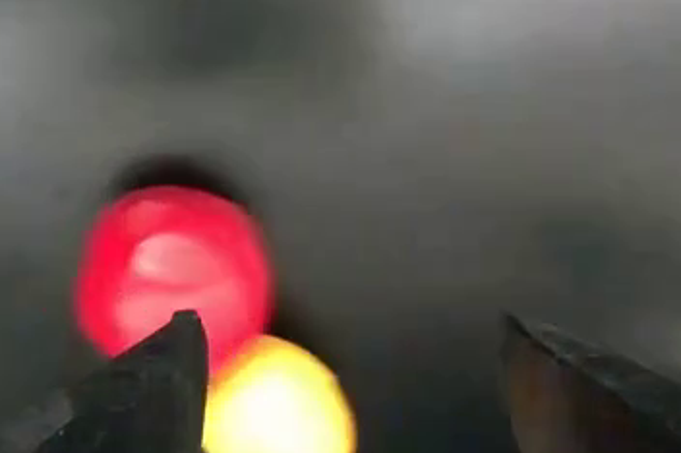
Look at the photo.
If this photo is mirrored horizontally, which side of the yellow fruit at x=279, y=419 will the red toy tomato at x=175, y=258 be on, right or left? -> right
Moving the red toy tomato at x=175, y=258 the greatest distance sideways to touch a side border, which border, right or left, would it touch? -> right
